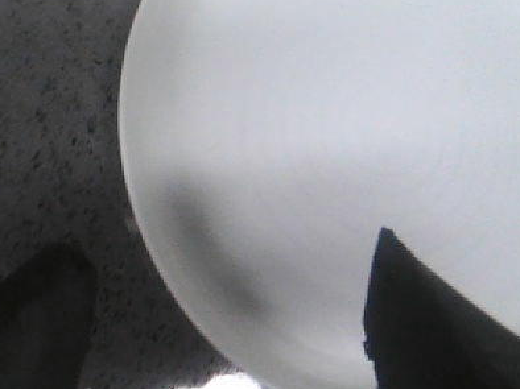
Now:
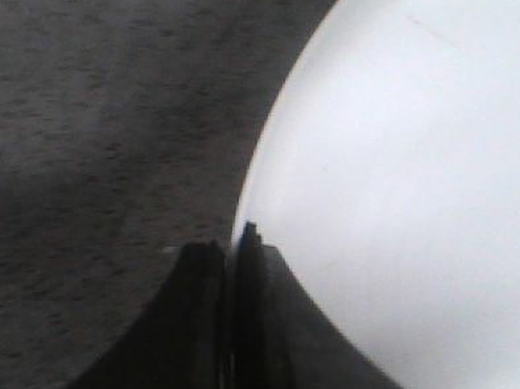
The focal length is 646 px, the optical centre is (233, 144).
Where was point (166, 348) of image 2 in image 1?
on the gripper
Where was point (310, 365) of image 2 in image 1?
on the gripper
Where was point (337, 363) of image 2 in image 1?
on the gripper
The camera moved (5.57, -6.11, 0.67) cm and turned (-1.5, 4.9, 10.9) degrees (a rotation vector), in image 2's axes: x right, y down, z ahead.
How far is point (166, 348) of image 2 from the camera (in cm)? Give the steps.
Same point in image 1: it moves with the camera, so can't triangulate
Depth by eye ≈ 8.0 cm
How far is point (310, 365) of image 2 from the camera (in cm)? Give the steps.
Same point in image 1: it moves with the camera, so can't triangulate
Depth by eye ≈ 7.5 cm
